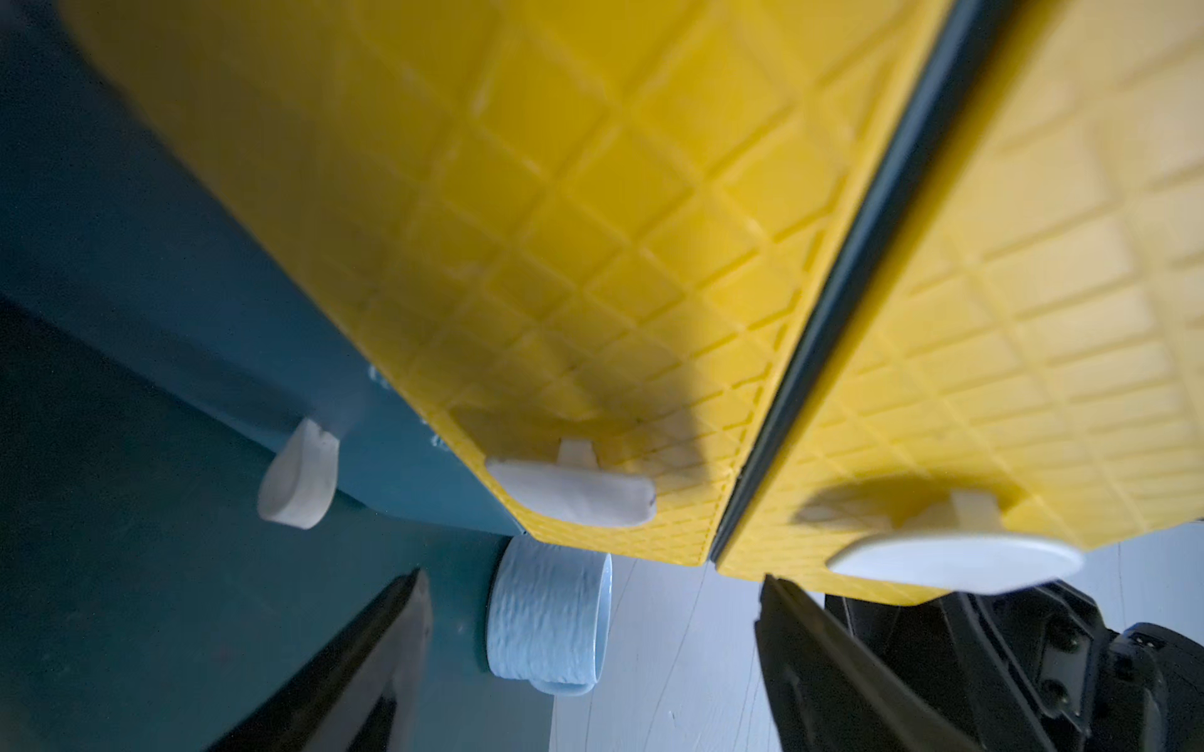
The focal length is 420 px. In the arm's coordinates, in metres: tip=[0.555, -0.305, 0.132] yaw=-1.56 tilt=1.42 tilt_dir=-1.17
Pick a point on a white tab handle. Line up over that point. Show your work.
White tab handle: at (573, 498)
Going straight down, the gripper lands at: (171, 559)
Offset right in the picture ≈ -0.001 m
Offset up in the picture ≈ 0.023 m
Picture right, in the arm's axes = (cos(yaw), sin(yaw)) = (cos(-1.56), sin(-1.56)) = (0.011, -1.000)
Picture up, in the arm's axes = (-sin(yaw), cos(yaw)) = (1.000, 0.011)
Move = offset right · picture right + offset up · picture up = -0.001 · (0.011, -1.000) + 0.023 · (1.000, 0.011) = (0.023, 0.001) m
Target = tip + move = (0.555, -0.305) + (0.023, 0.001) = (0.578, -0.304) m
Length of the move = √(0.023² + 0.001²) = 0.023 m
Lined up before moving (within 0.02 m)? 0.023 ≥ 0.02, so no
